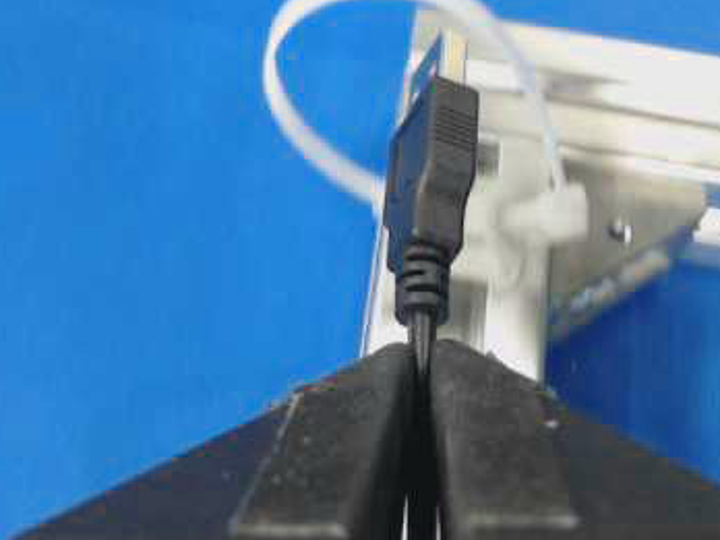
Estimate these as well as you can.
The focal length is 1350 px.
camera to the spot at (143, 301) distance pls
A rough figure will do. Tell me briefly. About 246 mm from the camera.
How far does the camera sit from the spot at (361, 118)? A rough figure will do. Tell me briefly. The spot at (361, 118) sits about 273 mm away.
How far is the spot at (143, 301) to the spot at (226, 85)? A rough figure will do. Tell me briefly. About 53 mm.
